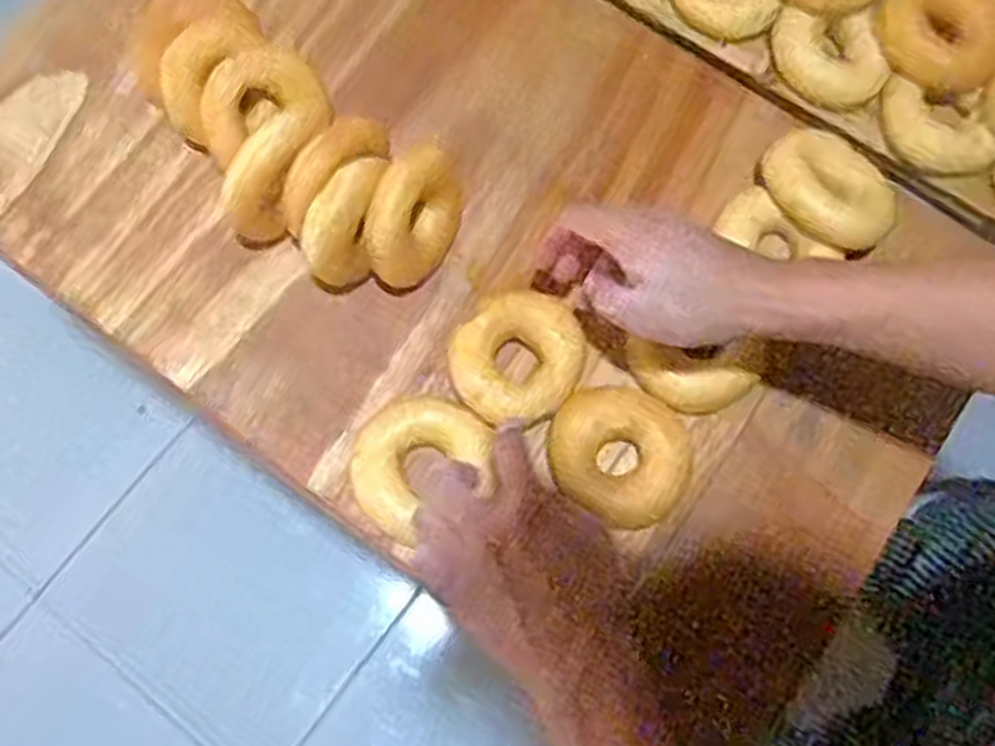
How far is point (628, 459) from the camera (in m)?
0.603
